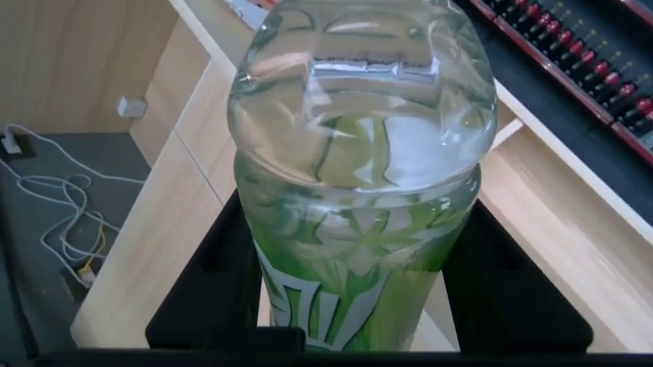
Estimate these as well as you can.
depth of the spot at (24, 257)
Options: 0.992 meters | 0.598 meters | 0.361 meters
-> 0.992 meters
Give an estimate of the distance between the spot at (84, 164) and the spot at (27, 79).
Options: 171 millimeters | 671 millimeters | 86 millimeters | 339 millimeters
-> 339 millimeters
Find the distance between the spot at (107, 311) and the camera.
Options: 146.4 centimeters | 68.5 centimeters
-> 68.5 centimeters
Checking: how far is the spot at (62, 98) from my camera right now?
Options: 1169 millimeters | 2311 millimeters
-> 1169 millimeters
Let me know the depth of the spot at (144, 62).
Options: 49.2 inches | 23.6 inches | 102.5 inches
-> 49.2 inches
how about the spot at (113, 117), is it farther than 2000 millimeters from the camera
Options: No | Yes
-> No
